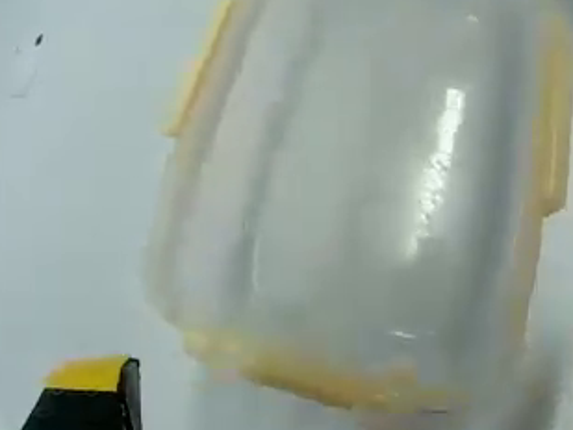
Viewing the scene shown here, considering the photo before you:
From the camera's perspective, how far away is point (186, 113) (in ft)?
0.681

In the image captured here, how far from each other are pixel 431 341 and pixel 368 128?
0.098 metres

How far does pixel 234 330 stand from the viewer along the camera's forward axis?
0.582 ft

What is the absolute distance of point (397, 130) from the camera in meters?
0.168

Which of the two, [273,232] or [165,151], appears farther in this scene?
[165,151]

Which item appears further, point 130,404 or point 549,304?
point 549,304

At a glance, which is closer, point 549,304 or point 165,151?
point 549,304

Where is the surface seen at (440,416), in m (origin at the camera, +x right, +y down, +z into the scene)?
(0.060, 0.087, 0.142)

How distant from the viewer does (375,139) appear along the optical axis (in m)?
0.171

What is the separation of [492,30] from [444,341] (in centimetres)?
15.2

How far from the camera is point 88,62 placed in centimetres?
25.0

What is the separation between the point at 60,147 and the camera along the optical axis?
0.242 meters

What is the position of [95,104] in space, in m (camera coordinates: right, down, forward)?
(-0.133, -0.069, 0.236)

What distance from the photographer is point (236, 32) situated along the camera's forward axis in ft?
0.682

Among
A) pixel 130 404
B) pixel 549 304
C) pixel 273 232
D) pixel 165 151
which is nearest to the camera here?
pixel 130 404

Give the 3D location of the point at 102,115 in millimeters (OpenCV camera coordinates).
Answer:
(-122, -60, 231)

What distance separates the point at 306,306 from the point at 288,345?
20mm

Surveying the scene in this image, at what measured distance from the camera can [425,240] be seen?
15.6 cm

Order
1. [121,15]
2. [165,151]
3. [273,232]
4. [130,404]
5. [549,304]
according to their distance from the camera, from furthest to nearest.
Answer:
1. [121,15]
2. [165,151]
3. [273,232]
4. [549,304]
5. [130,404]

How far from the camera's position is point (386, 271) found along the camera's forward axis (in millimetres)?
160

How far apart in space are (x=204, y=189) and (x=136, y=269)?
5.9 centimetres

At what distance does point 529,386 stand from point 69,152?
292 millimetres

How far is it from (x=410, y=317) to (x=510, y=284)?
44mm
